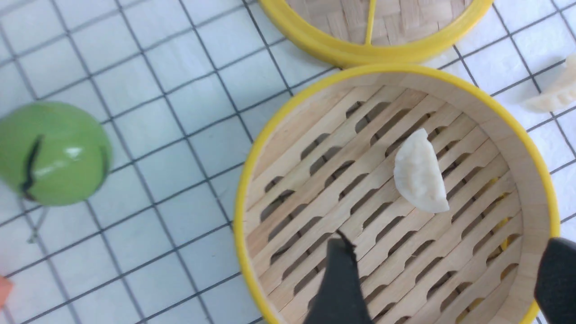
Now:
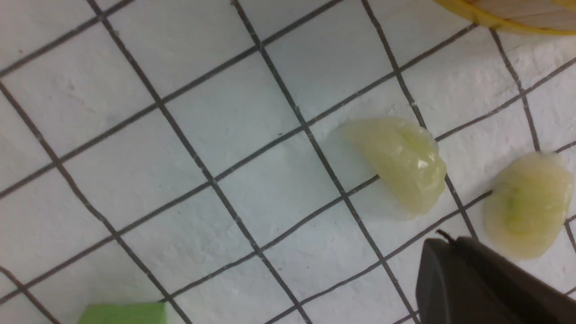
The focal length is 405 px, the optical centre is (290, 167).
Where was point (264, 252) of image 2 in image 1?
out of view
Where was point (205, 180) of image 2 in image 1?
out of view
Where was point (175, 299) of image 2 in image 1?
out of view
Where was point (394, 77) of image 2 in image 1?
out of view
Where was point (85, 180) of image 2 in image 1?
out of view
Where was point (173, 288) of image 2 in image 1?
out of view
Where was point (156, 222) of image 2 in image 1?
out of view
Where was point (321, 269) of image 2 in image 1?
out of view
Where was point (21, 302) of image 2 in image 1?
out of view
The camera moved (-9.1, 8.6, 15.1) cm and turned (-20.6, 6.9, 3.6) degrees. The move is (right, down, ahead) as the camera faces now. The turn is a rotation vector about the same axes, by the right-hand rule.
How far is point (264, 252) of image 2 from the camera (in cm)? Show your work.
Match in image 1: out of view, so can't triangulate
Depth ≈ 19.2 cm
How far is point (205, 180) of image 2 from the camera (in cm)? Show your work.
Match in image 1: out of view, so can't triangulate
Depth ≈ 18.1 cm
